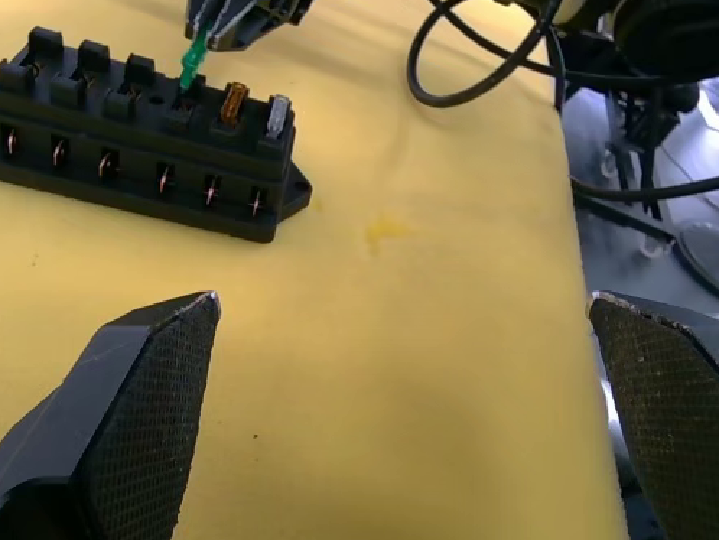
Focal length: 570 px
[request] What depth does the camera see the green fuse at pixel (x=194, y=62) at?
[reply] 17.7 cm
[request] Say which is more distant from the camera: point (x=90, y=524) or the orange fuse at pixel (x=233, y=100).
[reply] The orange fuse at pixel (x=233, y=100)
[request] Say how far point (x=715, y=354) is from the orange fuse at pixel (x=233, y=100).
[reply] 15.6 cm
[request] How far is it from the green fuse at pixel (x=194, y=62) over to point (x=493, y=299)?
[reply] 13.3 cm
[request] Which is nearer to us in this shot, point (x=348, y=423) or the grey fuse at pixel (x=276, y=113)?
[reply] Point (x=348, y=423)
